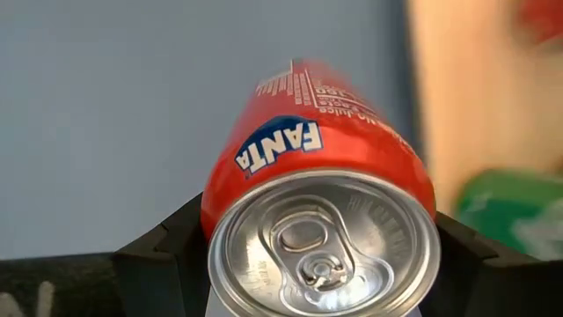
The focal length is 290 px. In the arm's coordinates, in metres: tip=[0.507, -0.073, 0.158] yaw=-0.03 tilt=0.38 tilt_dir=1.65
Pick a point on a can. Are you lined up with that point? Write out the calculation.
Can: at (319, 210)
Spot straight below the gripper: (310, 208)
Offset right in the picture ≈ 0.000 m
Offset up in the picture ≈ 0.005 m
Picture right, in the arm's axes = (cos(yaw), sin(yaw)) = (cos(-0.03), sin(-0.03)) = (1.000, -0.030)
Picture up, in the arm's axes = (-sin(yaw), cos(yaw)) = (0.030, 1.000)
Move = offset right × picture right + offset up × picture up = 0.000 × (1.000, -0.030) + 0.005 × (0.030, 1.000) = (0.000, 0.005) m
New position = tip + move = (0.507, -0.073) + (0.000, 0.005) = (0.507, -0.068) m
Length of the move = √(0.000² + 0.005²) = 0.005 m
Lined up (within 0.02 m)? 0.005 < 0.02, so yes
